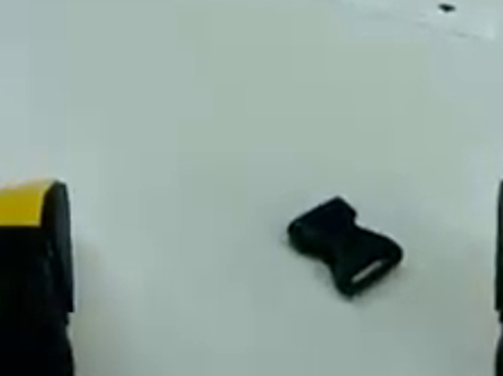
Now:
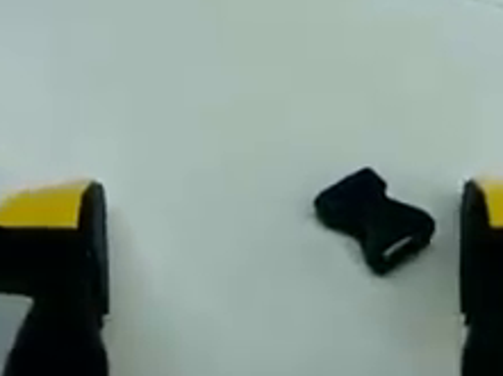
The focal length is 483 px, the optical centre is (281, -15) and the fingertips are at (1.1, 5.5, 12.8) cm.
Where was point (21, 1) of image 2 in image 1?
[2, 17]
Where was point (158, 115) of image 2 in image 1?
[131, 133]
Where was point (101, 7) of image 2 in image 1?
[80, 29]
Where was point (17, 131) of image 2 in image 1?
out of view
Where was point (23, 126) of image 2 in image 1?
[1, 138]
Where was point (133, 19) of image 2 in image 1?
[111, 41]
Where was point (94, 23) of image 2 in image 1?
[73, 44]
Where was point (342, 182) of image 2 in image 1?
[315, 210]
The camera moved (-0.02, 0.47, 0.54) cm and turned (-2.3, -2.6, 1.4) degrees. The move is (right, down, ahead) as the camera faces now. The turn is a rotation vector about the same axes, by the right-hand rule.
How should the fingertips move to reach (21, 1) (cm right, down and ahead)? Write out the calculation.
Same point in image 1: (2, 17)
Lens distortion: too large to triangulate
Depth ≈ 23.8 cm
Right of the camera ≈ -14.3 cm
Down from the camera ≈ 0.8 cm
Offset = (right, down, depth) - fingertips = (-14.3, 0.8, 23.8) - (1.1, 5.5, 12.8) = (-15.4, -4.7, 11.0) cm
Would the fingertips close on that exact spot? no
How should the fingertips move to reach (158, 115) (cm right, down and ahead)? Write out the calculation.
Same point in image 1: (131, 133)
Lens distortion: too large to triangulate
Depth ≈ 16.1 cm
Right of the camera ≈ -4.3 cm
Down from the camera ≈ 4.5 cm
Offset = (right, down, depth) - fingertips = (-4.3, 4.5, 16.1) - (1.1, 5.5, 12.8) = (-5.4, -1.0, 3.3) cm
Would the fingertips close on that exact spot? no
